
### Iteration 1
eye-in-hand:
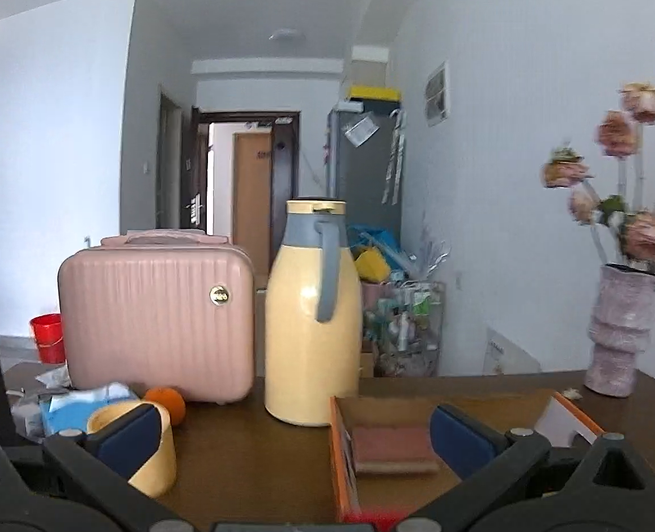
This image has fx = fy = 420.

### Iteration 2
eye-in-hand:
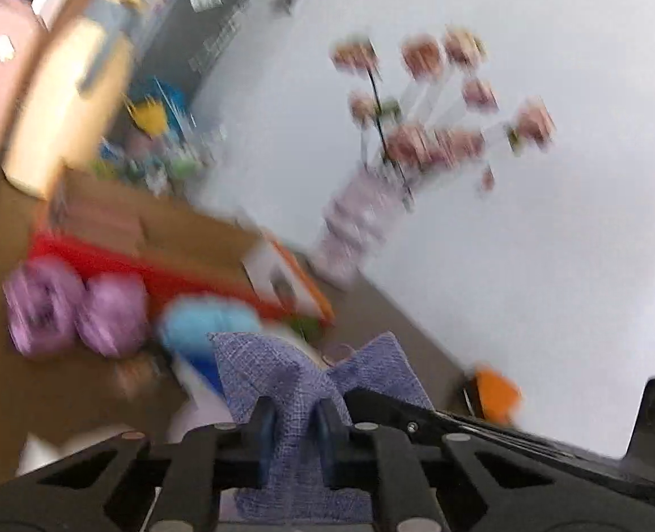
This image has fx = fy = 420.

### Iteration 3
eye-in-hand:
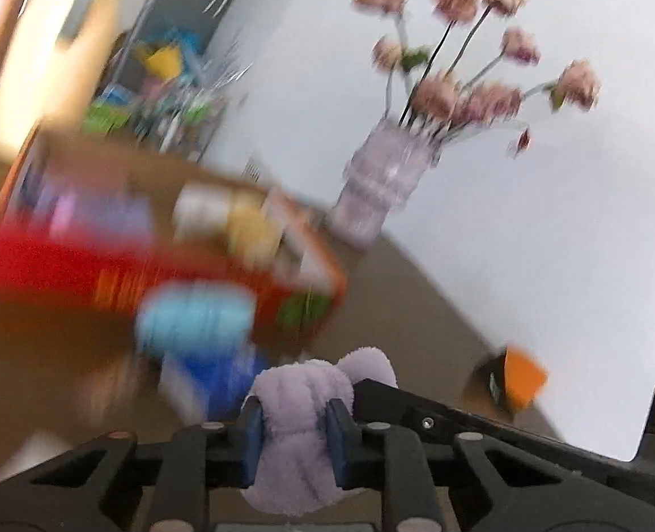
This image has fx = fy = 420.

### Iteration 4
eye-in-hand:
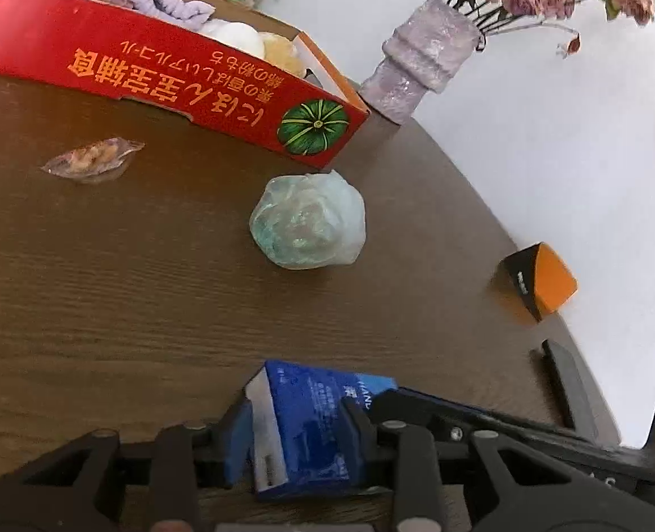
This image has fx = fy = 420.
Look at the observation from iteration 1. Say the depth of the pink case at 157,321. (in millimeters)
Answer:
561
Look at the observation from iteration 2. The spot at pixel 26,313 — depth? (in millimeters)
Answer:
246
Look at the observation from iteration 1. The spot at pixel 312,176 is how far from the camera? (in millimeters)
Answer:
4702
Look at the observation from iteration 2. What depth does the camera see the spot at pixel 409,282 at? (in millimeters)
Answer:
996
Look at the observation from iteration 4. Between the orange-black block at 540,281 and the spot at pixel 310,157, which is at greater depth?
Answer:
orange-black block at 540,281
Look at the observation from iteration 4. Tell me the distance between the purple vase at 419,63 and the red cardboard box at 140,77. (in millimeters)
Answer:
532
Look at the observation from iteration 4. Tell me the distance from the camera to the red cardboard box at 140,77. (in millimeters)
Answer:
255
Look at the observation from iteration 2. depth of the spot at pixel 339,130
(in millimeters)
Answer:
1398
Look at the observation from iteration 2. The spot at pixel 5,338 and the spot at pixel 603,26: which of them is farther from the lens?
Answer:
spot at pixel 603,26
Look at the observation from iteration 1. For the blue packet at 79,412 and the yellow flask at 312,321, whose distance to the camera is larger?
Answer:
yellow flask
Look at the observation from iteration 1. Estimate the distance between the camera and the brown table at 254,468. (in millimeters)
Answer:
453
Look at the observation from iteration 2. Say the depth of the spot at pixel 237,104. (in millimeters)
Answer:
2180
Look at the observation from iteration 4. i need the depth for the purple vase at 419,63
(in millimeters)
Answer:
651
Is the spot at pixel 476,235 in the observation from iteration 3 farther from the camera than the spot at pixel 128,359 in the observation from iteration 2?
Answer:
yep
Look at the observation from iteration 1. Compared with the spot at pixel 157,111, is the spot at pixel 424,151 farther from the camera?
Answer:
nope
